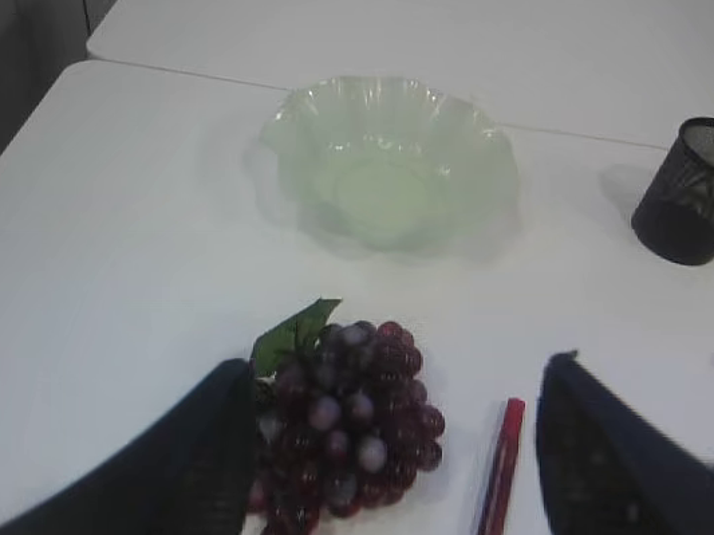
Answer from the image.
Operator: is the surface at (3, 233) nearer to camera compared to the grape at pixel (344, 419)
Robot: no
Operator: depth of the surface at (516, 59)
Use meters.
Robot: 0.788
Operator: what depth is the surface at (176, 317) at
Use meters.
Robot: 0.472
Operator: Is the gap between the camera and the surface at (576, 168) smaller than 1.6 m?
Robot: yes
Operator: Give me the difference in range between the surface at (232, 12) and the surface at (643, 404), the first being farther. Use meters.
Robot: 0.299
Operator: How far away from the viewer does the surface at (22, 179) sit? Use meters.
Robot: 0.545
